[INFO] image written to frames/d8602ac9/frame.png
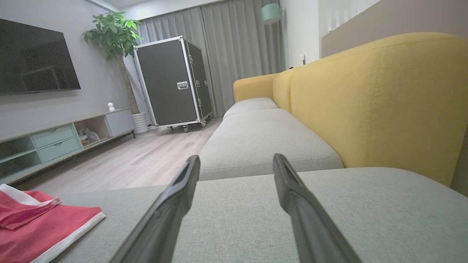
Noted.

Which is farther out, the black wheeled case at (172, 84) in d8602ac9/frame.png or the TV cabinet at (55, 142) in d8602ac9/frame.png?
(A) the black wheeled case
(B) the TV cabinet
A
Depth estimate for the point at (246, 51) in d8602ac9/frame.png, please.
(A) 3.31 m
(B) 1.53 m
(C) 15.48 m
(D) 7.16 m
A
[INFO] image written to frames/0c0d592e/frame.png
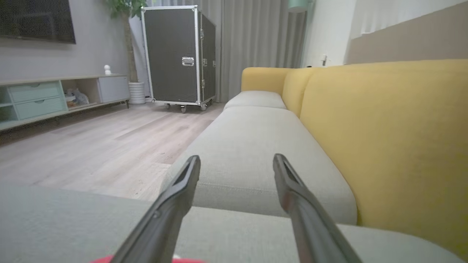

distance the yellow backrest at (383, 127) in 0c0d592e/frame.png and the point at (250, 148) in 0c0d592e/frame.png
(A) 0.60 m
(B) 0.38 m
B
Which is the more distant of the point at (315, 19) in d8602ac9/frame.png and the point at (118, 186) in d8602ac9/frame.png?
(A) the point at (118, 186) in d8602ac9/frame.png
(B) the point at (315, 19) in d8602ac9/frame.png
B
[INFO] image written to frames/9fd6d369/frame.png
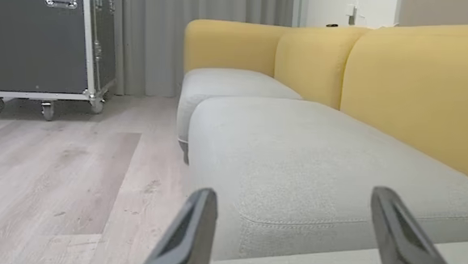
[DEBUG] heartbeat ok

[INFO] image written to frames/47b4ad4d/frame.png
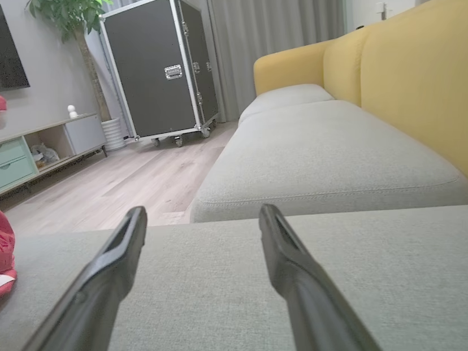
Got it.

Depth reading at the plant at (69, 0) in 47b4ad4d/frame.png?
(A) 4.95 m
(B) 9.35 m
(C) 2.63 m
C
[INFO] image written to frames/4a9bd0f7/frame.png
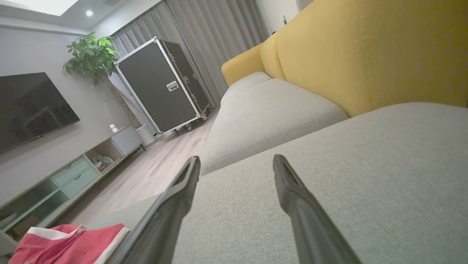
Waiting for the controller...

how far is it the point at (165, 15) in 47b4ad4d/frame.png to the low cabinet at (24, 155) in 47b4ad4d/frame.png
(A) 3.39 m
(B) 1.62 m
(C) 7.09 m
B
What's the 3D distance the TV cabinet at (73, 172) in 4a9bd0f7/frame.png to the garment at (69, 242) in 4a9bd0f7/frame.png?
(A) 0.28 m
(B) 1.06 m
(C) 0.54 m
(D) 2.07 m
D
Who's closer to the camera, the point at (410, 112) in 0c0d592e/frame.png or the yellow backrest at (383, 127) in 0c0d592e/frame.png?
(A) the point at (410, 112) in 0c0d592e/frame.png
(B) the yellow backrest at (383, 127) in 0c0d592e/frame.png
A
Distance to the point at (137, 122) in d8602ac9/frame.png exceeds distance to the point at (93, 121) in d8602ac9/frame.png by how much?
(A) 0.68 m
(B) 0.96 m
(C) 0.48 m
A
